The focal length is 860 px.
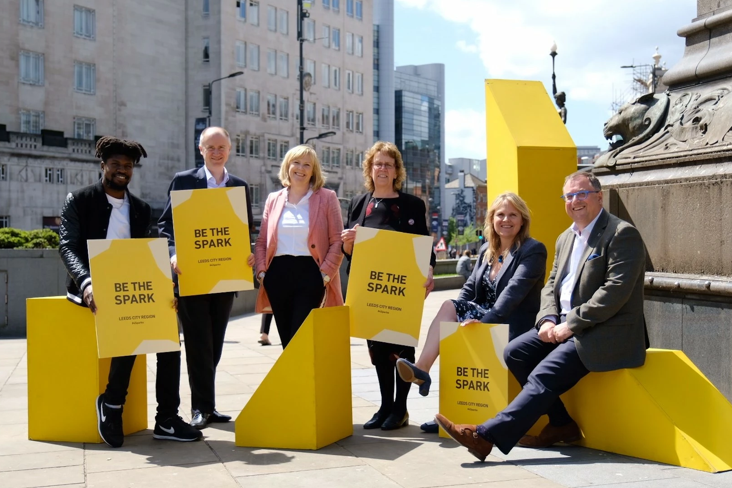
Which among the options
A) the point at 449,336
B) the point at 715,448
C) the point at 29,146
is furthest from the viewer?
the point at 29,146

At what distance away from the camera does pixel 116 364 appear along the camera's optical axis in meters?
6.02

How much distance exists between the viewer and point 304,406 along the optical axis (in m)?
5.72

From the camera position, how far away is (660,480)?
191 inches

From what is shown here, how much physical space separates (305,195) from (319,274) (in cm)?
61

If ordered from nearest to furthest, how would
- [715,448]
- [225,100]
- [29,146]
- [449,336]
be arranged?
[715,448] < [449,336] < [29,146] < [225,100]

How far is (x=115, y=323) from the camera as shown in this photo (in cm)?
585

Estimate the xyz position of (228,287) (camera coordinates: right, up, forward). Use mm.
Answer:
(-1005, -317, 6331)

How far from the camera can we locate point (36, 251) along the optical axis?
13.9 meters

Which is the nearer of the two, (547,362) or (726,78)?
(547,362)

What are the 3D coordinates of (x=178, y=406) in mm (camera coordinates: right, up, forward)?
(-1374, -1191, 6333)

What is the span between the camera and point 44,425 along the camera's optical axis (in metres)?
6.12

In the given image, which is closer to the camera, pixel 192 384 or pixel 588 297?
pixel 588 297

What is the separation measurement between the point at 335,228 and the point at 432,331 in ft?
3.48

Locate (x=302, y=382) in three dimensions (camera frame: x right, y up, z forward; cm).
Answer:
(-42, -92, 574)

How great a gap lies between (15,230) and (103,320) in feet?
37.3

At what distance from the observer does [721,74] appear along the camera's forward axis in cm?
705

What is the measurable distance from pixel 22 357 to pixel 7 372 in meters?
1.38

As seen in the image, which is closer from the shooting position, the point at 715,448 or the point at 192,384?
the point at 715,448

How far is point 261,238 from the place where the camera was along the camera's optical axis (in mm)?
6551

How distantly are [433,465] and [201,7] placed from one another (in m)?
56.3

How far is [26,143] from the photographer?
4293 centimetres

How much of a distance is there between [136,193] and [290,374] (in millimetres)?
46685
